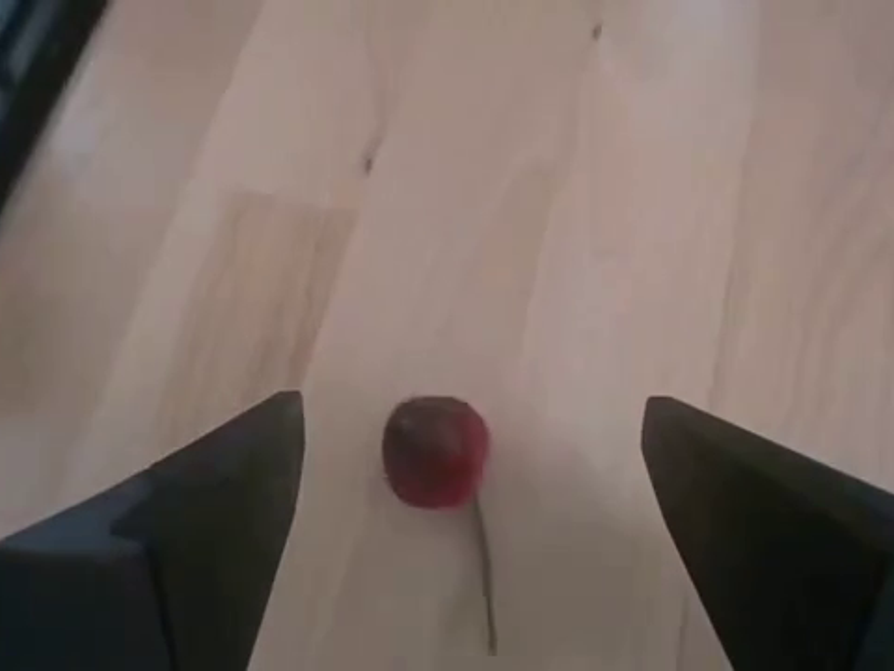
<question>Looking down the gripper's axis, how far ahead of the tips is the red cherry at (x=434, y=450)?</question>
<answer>0.7 cm</answer>
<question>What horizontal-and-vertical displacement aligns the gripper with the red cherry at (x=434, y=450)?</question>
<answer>Left by 0.8 cm / down by 0.8 cm</answer>
